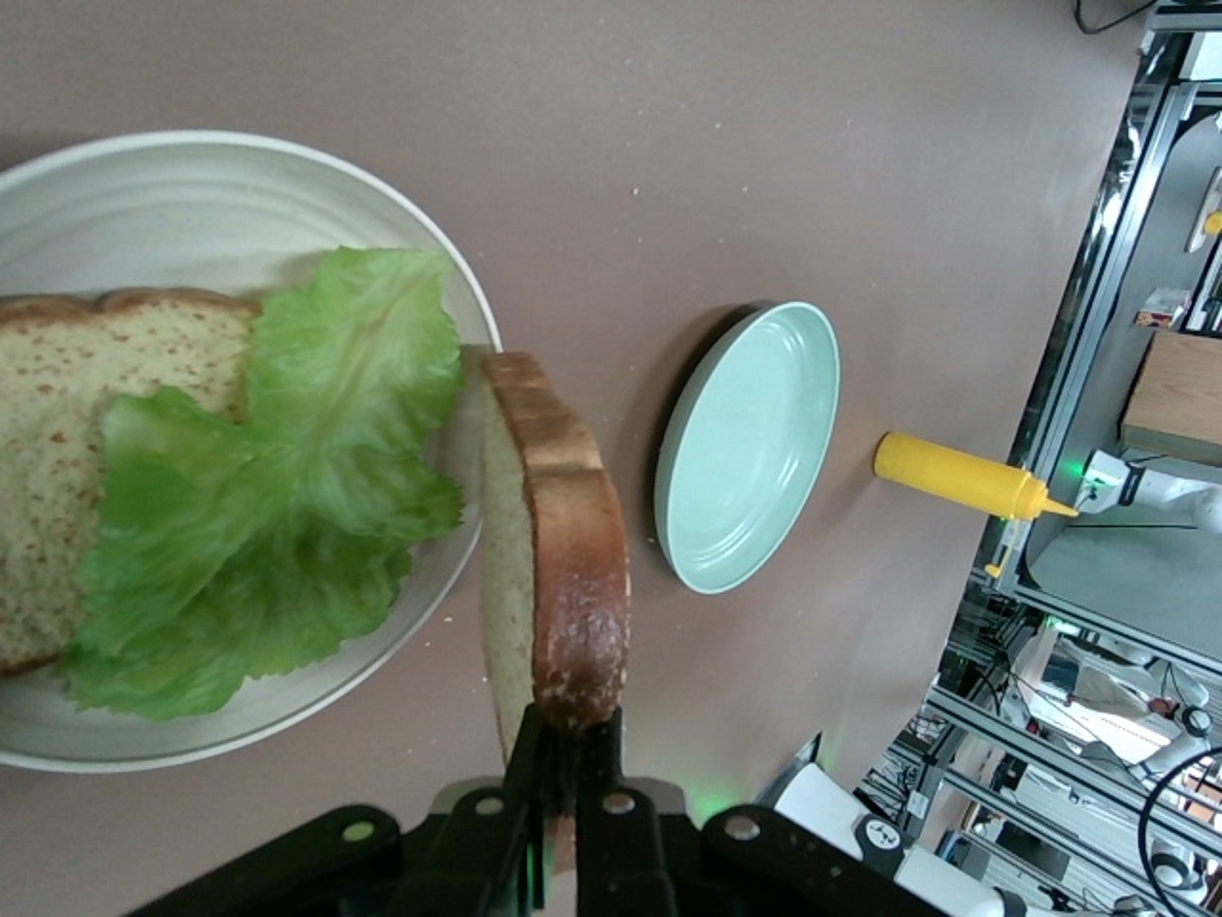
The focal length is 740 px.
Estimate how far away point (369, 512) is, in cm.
25.0
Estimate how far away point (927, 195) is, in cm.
64.3
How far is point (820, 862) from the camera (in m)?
0.101
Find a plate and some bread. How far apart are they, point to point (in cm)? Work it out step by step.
Plate: pixel (749, 430), depth ≈ 52.0 cm
Bread: pixel (554, 543), depth ≈ 13.9 cm
Offset across the image ≈ 11.2 cm
Depth offset = 52.0 − 13.9 = 38.1 cm
Distance = √(offset across the image² + depth offset²) = √(11.2² + 38.1²) = 39.7 cm
